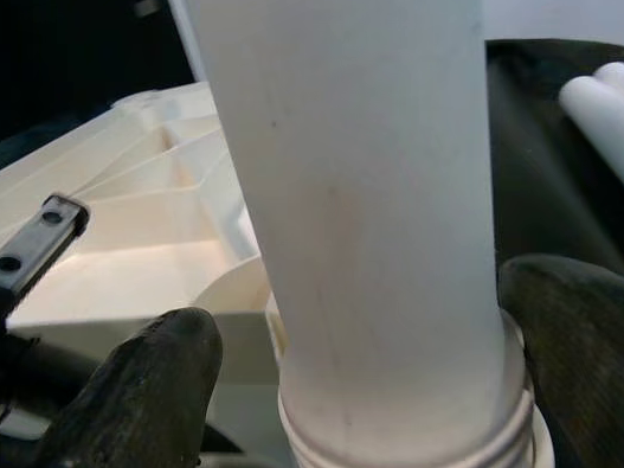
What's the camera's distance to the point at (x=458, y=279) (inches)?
2.6 in
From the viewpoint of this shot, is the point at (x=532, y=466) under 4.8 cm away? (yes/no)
No
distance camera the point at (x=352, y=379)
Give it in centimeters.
7.4 cm
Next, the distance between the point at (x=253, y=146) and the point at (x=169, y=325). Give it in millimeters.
40 mm
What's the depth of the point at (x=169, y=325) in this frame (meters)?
0.085 m
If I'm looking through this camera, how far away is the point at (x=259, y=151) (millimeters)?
62 mm
